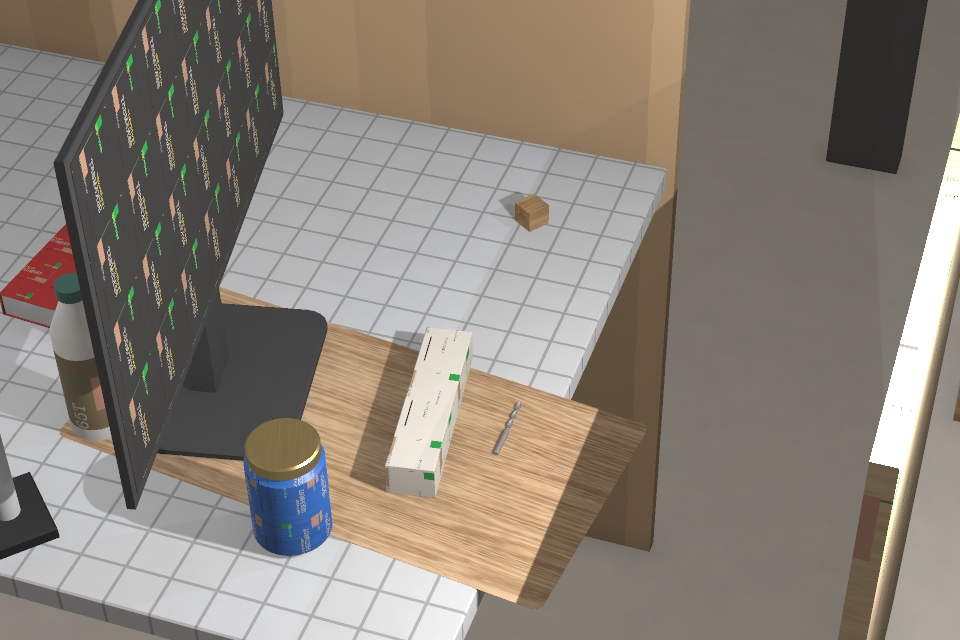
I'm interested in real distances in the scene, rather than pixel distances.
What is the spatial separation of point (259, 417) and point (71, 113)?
61.3cm

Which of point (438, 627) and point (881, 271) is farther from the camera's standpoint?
point (881, 271)

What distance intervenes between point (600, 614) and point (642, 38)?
33.18 inches

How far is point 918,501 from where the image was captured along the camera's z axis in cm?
260.4

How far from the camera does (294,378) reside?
1.833 meters

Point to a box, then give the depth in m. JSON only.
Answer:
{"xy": [429, 413], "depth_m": 1.752}

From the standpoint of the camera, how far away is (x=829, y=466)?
2.659 metres

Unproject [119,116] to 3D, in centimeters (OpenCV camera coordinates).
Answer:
(-28.2, -15.9, 141.8)

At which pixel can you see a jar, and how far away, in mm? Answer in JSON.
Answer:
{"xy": [287, 487], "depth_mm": 1601}

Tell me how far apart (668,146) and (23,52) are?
2.770 ft

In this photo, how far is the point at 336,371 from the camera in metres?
1.854

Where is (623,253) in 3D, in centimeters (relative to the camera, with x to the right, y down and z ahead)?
(15.7, -7.3, 199.0)

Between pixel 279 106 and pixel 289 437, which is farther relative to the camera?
pixel 279 106

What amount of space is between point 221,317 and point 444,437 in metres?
0.266

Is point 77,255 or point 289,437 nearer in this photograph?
point 77,255

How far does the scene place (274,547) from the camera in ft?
5.433

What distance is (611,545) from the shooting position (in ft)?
8.369

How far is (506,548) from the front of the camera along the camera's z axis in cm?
167.0

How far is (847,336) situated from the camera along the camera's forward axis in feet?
9.425
